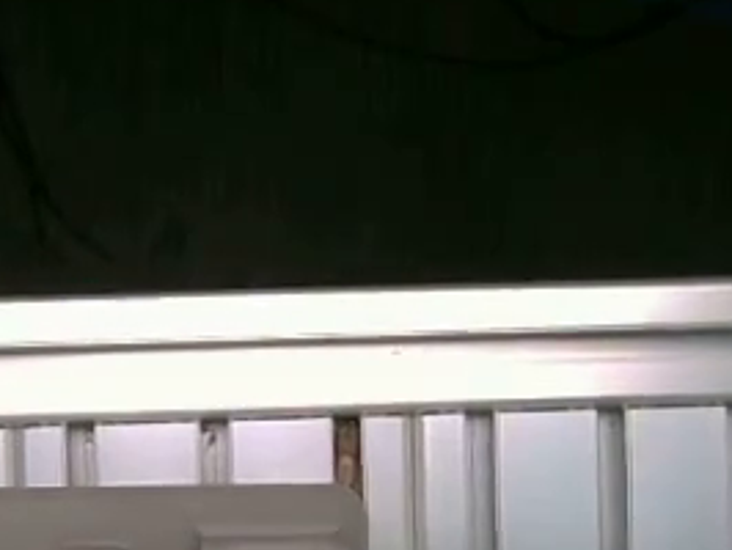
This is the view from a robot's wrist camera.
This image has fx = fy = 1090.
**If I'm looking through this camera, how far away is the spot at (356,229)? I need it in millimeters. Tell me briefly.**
I'd estimate 1186 millimeters.

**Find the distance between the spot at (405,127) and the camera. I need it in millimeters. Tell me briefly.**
The spot at (405,127) sits about 1206 millimeters away.

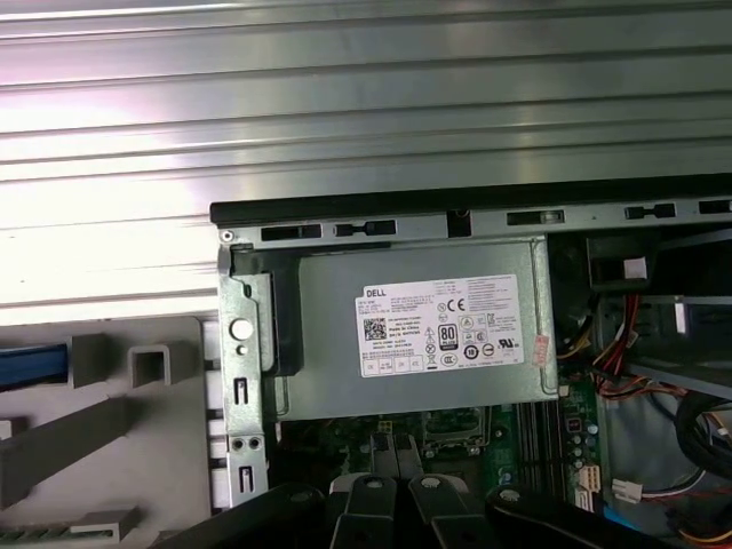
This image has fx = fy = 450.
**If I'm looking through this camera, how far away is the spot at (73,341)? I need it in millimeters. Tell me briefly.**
I'd estimate 323 millimeters.

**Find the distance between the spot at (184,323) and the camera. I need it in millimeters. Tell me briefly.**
The spot at (184,323) sits about 365 millimeters away.

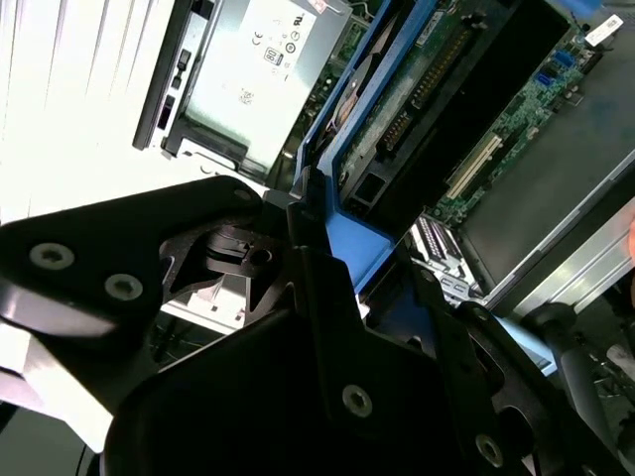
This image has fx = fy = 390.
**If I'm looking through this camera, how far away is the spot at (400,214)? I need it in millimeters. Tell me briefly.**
I'd estimate 137 millimeters.

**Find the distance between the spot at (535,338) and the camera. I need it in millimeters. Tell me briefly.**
The spot at (535,338) sits about 590 millimeters away.

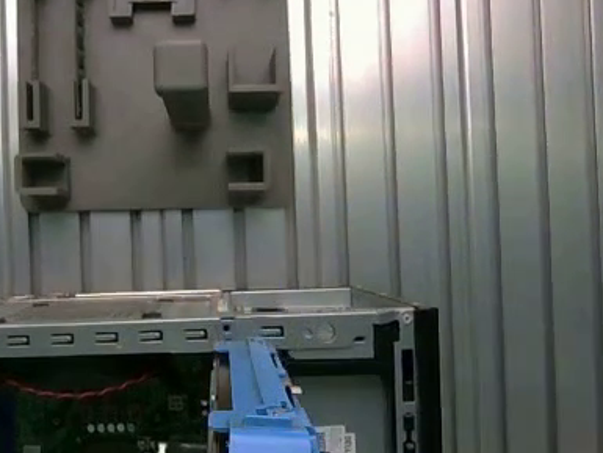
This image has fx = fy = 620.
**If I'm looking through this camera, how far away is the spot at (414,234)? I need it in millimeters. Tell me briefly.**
I'd estimate 497 millimeters.

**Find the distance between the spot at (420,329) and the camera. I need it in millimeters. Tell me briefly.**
The spot at (420,329) sits about 319 millimeters away.

